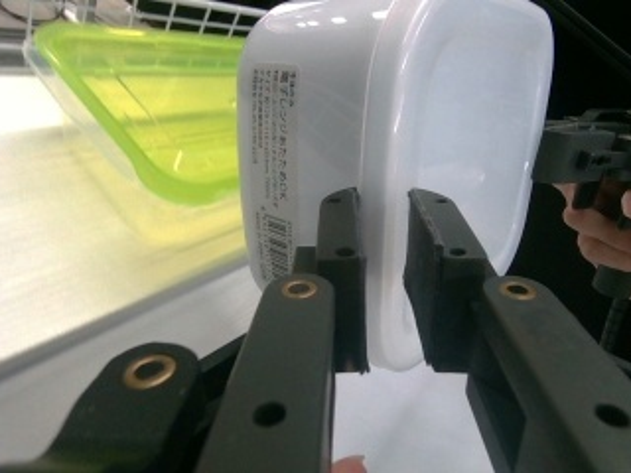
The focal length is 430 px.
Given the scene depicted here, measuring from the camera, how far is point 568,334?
5.9 centimetres

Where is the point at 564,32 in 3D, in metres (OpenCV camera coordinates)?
(0.654, -0.537, 1.060)

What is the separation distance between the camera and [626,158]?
186 mm

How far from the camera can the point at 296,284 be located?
0.256ft

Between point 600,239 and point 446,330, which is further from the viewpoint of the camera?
point 600,239

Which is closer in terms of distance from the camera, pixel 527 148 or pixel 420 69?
pixel 420 69

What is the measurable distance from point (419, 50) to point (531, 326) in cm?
6.9

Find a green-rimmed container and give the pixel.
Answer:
(148, 109)

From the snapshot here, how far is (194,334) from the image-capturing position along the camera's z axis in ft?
1.300

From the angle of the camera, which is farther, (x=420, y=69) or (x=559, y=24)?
(x=559, y=24)

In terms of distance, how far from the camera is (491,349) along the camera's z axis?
7.1 centimetres

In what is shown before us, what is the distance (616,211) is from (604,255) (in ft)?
0.104

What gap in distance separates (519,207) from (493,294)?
0.135 m

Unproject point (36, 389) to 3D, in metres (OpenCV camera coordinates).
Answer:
(-0.193, 0.106, 0.314)

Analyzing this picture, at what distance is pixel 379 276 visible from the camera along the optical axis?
0.106 meters

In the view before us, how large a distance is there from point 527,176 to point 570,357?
0.503 ft

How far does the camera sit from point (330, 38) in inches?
4.49

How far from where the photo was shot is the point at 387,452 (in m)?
0.415
